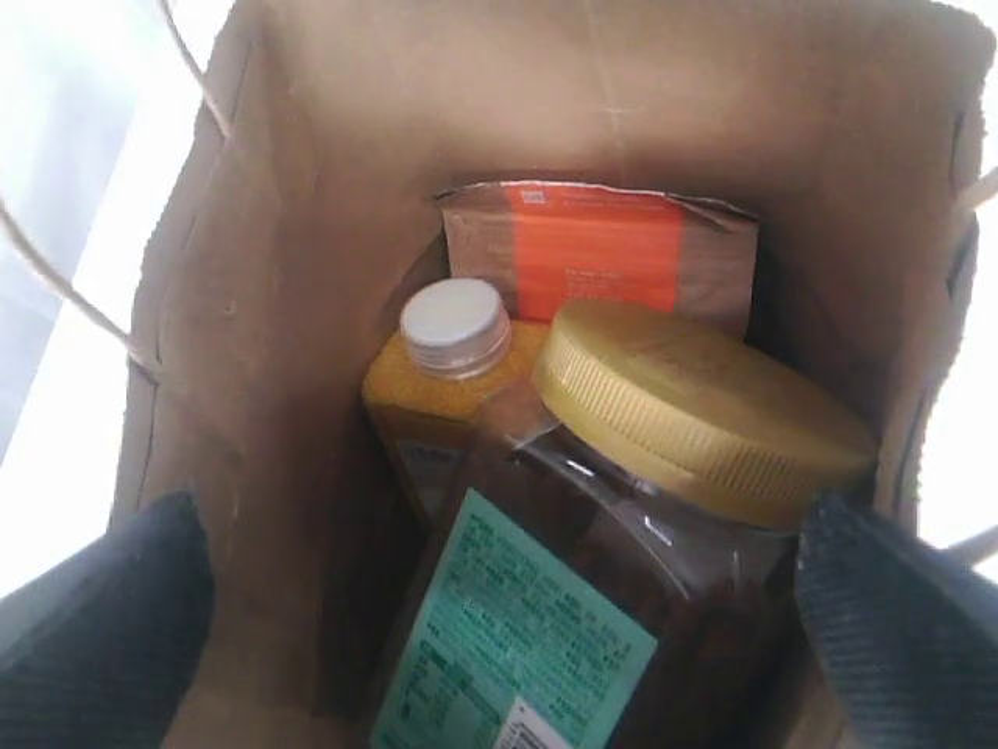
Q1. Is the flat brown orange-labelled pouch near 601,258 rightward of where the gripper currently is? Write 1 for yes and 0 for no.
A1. 1

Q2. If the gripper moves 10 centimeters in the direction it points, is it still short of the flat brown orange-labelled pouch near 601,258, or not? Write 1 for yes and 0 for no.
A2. 1

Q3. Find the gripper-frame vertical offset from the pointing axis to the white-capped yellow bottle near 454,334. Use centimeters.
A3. down: 3.1 centimeters

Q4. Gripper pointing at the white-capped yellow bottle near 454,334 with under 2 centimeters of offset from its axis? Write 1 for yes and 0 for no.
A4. 0

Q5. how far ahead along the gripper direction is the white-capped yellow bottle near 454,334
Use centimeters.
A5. 18.0 centimeters

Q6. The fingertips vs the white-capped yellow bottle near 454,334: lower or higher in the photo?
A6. lower

